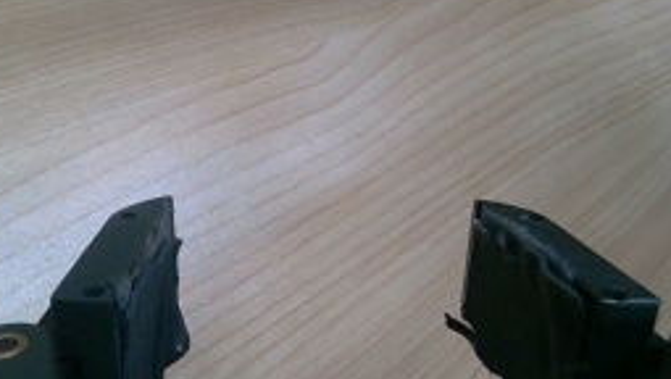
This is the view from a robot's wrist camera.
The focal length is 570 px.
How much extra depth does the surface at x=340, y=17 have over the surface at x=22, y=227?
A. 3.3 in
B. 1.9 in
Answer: A
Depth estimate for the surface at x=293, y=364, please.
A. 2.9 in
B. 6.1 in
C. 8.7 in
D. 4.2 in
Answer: B
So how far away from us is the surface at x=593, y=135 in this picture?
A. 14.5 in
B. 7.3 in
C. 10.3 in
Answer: C
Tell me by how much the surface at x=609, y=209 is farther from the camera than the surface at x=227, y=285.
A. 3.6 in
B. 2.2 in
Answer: A
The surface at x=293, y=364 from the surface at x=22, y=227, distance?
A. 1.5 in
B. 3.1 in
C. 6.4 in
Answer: B
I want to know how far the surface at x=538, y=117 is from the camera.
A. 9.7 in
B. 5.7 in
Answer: A
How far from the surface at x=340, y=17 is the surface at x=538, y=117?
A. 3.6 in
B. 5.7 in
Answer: A
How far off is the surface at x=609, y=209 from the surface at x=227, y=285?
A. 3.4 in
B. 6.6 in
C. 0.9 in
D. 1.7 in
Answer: B
